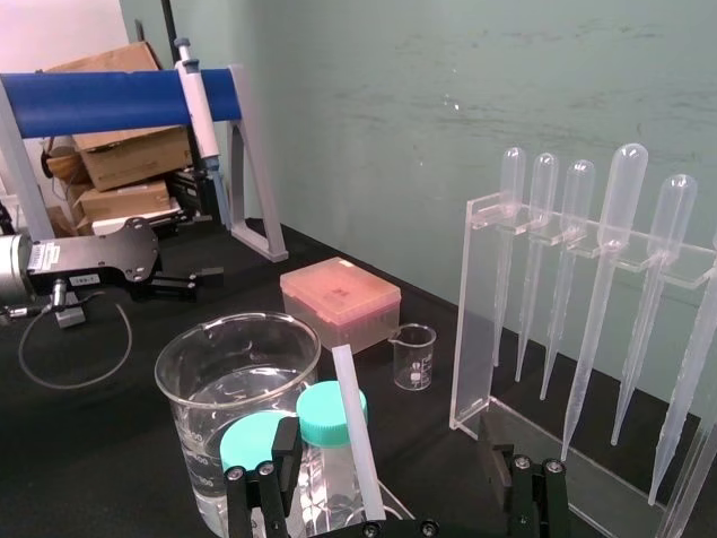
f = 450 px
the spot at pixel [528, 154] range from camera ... 0.692 meters
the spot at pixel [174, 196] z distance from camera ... 1.843 meters
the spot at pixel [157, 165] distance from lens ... 1.777 meters
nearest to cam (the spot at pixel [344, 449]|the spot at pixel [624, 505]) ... The spot at pixel [344, 449]
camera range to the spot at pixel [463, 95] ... 0.758 meters
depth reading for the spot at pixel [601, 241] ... 0.225 meters
